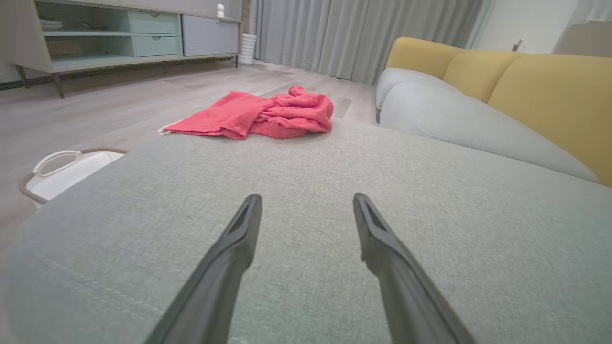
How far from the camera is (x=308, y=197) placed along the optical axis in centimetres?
24.2

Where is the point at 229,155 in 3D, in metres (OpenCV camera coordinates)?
(-0.095, -0.035, 0.293)

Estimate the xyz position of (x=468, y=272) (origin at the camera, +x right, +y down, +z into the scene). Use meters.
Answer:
(0.138, 0.076, 0.194)

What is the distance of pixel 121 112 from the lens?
48.73 inches

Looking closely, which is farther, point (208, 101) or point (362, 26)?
point (362, 26)

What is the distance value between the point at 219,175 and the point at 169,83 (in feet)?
6.625

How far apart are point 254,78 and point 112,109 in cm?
158.4

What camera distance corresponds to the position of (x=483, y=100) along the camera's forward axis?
1.530m

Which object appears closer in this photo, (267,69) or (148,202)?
(148,202)

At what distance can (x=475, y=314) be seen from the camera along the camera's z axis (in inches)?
6.63

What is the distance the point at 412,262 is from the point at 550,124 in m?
1.311

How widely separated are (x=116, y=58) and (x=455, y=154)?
6.738ft

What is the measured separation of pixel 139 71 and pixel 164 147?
2.333m

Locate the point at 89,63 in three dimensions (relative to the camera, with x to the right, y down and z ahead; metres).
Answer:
(-1.300, -0.719, 1.338)

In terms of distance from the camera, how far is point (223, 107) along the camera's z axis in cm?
38.1

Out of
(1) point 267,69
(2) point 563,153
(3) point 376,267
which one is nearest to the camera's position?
(3) point 376,267

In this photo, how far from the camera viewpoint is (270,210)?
22.2cm

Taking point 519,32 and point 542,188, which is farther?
point 519,32

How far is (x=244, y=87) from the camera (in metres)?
2.105

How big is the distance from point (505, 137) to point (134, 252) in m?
0.907

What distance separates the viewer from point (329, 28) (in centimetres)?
334.1

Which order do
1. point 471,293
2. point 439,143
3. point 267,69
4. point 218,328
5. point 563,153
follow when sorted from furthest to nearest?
point 267,69
point 563,153
point 439,143
point 471,293
point 218,328

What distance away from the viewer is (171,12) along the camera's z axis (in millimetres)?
1731
